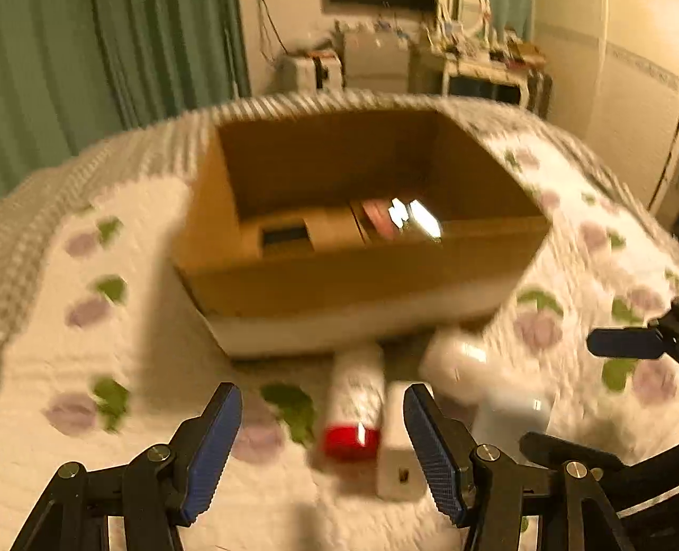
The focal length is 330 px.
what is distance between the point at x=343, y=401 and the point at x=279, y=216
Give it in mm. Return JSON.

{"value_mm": 205}

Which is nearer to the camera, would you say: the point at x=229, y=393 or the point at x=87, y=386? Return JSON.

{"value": "point at x=229, y=393"}

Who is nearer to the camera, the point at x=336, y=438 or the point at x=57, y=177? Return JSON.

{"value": "point at x=336, y=438"}

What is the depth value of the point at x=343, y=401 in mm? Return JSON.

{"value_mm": 182}

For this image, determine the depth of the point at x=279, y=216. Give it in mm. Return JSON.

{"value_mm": 323}

